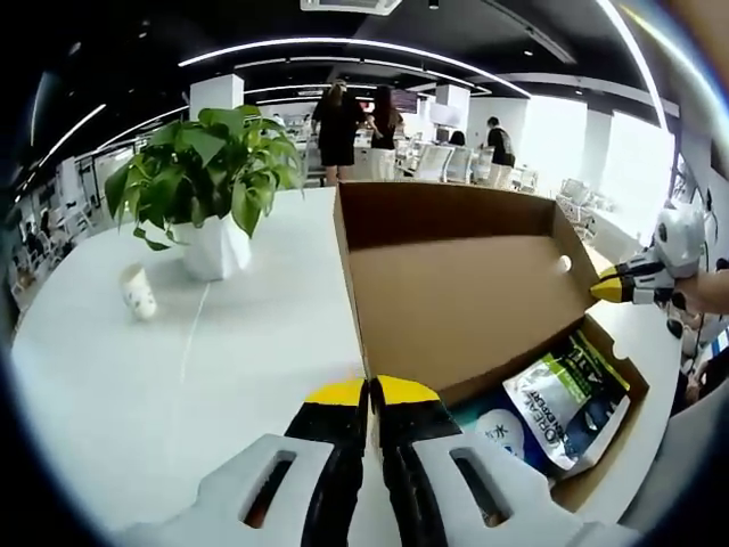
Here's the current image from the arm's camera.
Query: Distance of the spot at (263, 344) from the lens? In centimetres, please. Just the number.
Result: 28.3
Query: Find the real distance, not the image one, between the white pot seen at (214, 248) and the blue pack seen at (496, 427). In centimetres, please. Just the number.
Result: 46.3
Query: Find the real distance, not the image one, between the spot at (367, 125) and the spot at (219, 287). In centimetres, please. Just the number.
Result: 273.1
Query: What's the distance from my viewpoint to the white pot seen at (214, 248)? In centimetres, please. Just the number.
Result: 34.4
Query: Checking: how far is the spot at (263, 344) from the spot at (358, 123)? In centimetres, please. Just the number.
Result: 276.6
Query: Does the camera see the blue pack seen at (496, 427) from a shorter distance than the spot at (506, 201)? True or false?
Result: true
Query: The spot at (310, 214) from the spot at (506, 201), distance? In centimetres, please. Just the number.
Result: 54.0
